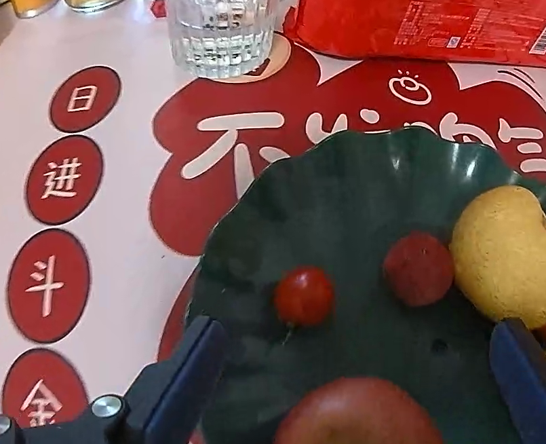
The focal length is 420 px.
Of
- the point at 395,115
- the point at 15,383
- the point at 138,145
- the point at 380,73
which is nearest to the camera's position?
the point at 15,383

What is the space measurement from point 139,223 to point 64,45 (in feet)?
0.631

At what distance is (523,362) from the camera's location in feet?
0.273

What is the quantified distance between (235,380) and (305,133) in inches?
6.22

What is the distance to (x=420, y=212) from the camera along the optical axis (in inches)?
8.76

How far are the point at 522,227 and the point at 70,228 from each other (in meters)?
0.234

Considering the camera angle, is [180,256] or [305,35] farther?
[305,35]

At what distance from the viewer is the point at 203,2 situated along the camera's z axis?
230 millimetres

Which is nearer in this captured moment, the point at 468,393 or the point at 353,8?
the point at 468,393

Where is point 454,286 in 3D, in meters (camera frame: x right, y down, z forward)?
(0.094, 0.035, 0.203)

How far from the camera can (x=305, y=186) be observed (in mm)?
215

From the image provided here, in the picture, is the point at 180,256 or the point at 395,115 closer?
the point at 180,256

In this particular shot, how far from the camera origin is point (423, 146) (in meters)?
0.228

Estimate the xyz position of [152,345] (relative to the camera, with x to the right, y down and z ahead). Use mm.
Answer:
(-61, 59, 192)

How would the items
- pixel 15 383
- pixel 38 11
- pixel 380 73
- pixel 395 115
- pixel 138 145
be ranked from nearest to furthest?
pixel 15 383 < pixel 138 145 < pixel 395 115 < pixel 380 73 < pixel 38 11

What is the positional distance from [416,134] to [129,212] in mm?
170

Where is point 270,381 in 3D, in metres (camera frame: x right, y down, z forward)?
(-0.003, 0.070, 0.175)

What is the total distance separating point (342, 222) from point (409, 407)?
108mm

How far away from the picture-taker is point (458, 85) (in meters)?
0.297

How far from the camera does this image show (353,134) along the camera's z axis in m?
0.225

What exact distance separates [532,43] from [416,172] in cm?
20.2

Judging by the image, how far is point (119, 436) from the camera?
0.247 feet

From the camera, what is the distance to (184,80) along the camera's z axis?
0.914 feet
